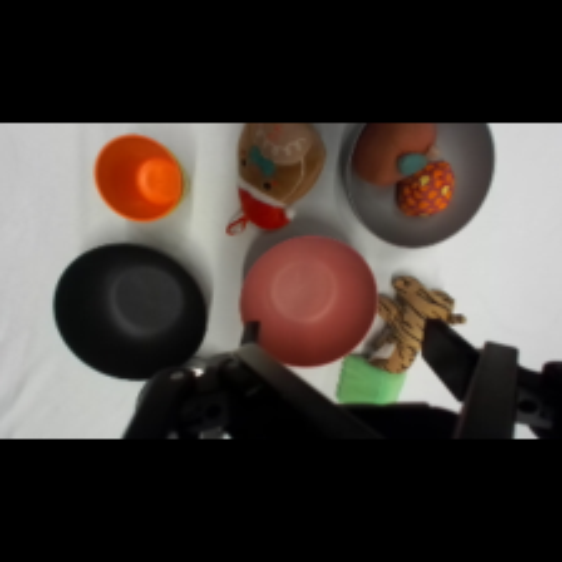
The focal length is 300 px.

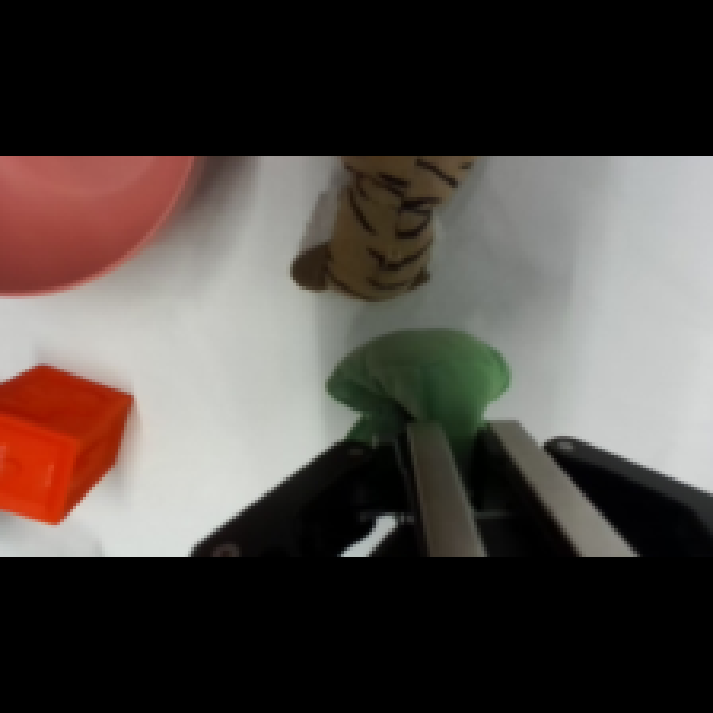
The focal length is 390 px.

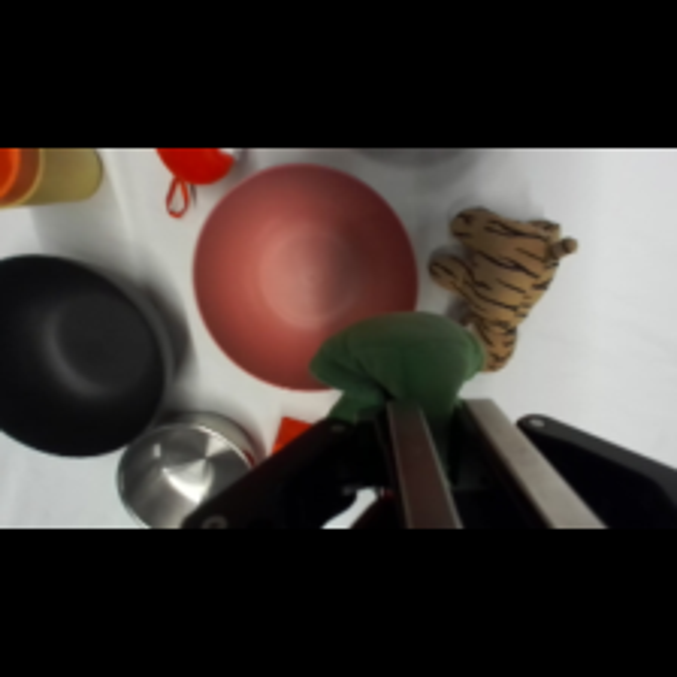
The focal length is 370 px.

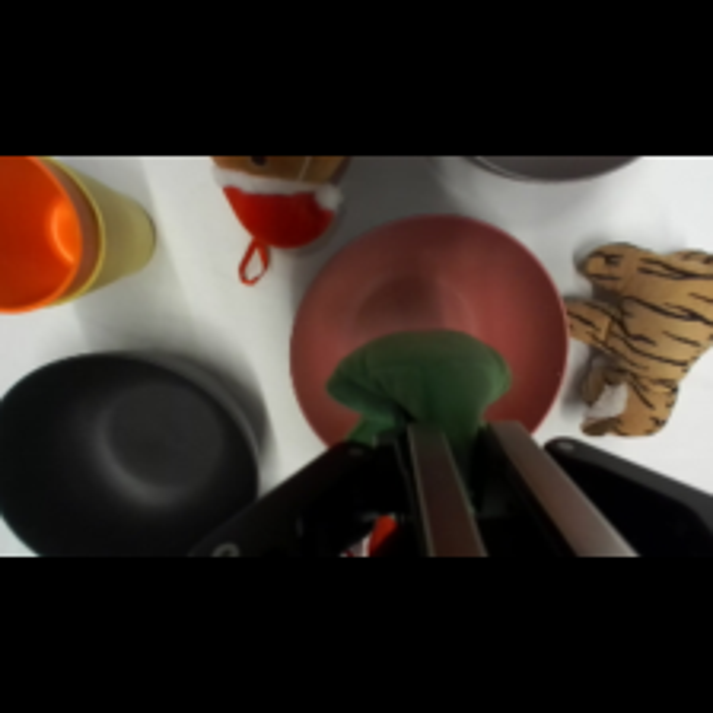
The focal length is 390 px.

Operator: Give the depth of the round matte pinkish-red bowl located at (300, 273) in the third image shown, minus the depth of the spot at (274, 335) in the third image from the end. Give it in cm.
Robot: 11.7
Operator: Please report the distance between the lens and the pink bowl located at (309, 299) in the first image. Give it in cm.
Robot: 44.0
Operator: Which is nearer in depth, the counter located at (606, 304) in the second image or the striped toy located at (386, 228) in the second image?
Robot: striped toy
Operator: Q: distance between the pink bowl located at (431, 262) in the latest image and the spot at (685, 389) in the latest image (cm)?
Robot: 24.4
